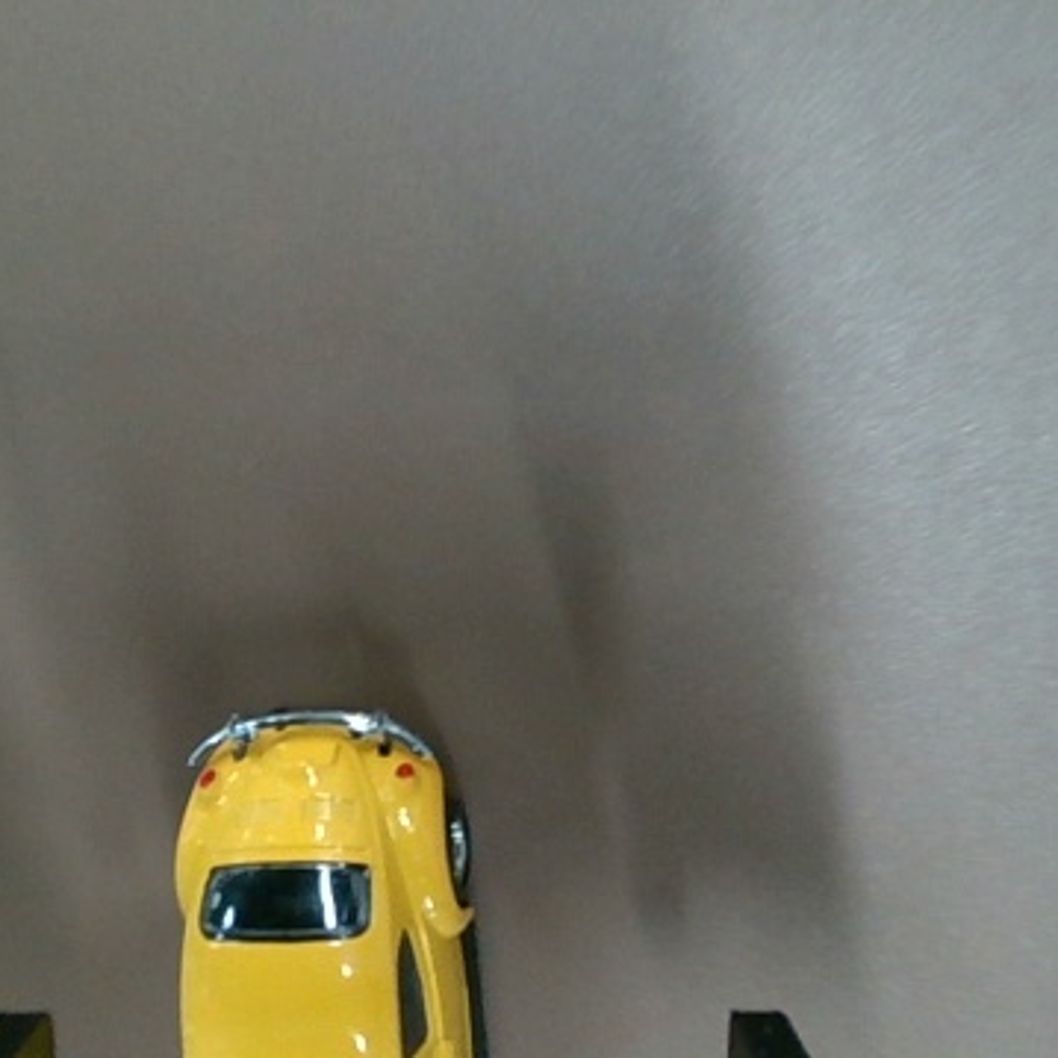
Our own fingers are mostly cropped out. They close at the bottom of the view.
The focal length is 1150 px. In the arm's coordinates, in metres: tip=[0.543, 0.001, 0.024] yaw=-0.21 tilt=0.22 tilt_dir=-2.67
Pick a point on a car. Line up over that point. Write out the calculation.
Car: at (334, 1047)
Going straight down, the gripper lands at: (403, 1011)
Offset right in the image ≈ -0.009 m
Offset up in the image ≈ -0.004 m
Image right, in the arm's axes = (cos(yaw), sin(yaw)) = (cos(-0.21), sin(-0.21)) = (0.978, -0.208)
Image up, in the arm's axes = (-sin(yaw), cos(yaw)) = (0.208, 0.978)
Move = offset right × image right + offset up × image up = -0.009 × (0.978, -0.208) + (-0.004) × (0.208, 0.978) = (-0.010, -0.002) m
New position = tip + move = (0.543, 0.001) + (-0.010, -0.002) = (0.533, -0.001) m
Distance to move = √((-0.010)² + (-0.002)²) = 0.010 m
Lined up to begin with (within 0.02 m)? 0.010 < 0.02, so yes
